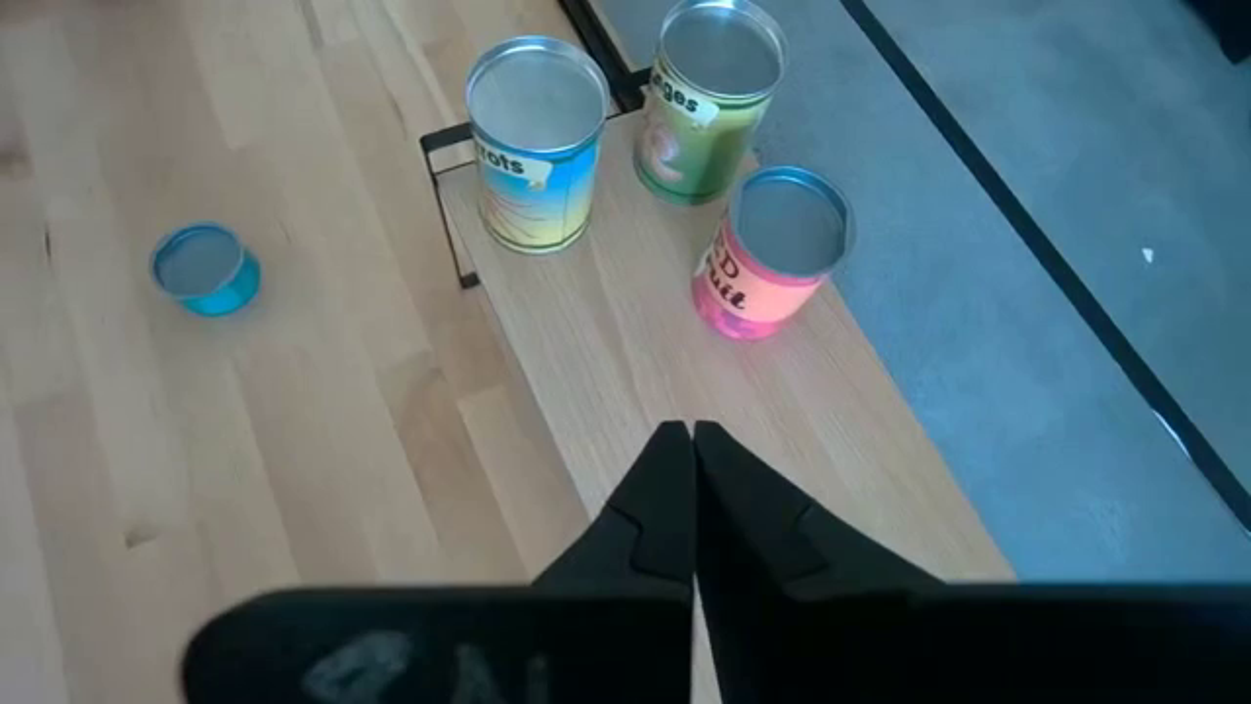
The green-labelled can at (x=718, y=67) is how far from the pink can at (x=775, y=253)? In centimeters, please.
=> Approximately 10.1 cm
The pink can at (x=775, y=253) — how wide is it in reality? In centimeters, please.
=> Approximately 5.6 cm
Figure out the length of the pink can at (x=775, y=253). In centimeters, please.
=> Approximately 9.8 cm
